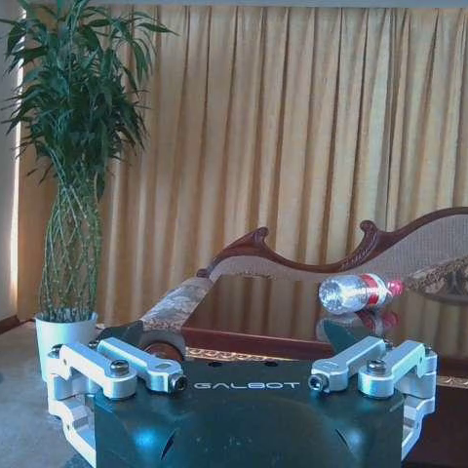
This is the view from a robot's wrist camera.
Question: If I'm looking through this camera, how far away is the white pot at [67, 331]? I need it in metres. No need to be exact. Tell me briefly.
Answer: That's 2.0 metres.

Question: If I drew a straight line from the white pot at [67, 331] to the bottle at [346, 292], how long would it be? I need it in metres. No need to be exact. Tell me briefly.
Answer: That's roughly 1.7 metres.

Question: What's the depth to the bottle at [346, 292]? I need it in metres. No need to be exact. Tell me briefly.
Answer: Depth: 0.6 metres.

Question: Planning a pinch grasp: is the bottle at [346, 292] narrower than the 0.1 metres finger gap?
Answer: yes

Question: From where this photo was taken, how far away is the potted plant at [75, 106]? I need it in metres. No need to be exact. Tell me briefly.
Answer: I'd say 1.9 metres.

